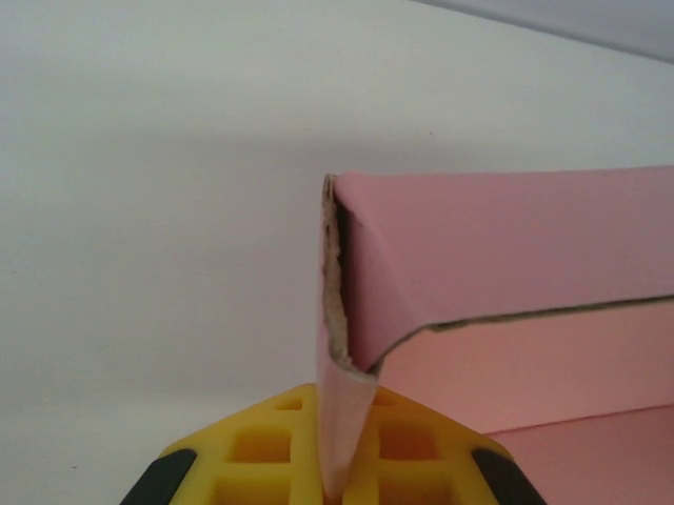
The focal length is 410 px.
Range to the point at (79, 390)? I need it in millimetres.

183 mm

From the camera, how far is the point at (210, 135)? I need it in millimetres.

259 mm

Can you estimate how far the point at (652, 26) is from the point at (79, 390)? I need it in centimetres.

66.8 cm

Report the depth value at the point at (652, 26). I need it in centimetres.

48.8 cm

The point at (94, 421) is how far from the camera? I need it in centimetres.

18.0 cm

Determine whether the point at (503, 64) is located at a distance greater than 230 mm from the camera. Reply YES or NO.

YES

